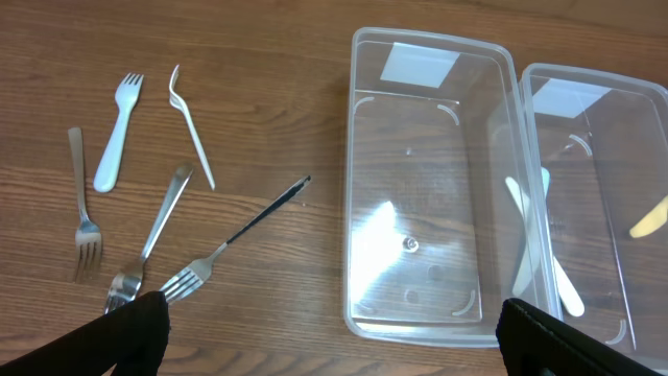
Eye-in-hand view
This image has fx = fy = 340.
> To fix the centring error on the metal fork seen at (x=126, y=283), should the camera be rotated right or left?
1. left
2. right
1
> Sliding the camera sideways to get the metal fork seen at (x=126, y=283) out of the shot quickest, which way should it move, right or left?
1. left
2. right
2
